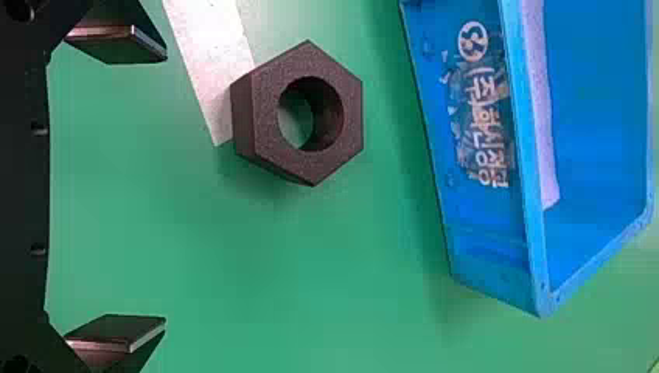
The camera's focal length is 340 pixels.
Q: Give a pixel on a blue bin, and its distance along the optical axis in centimeters.
A: [485, 244], 33.7 cm
Q: Is point [125, 310] less than 40 cm out from the lens? Answer yes or no.
A: Yes.
Q: Need depth of point [597, 106] from the camera. Use a full sentence.
A: In this image, the depth of point [597, 106] is roughly 38.4 cm.
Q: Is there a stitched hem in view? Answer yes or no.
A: No.
Q: At which pixel can you see the round emblem, and how far away, in centimeters?
A: [473, 41], 27.4 cm
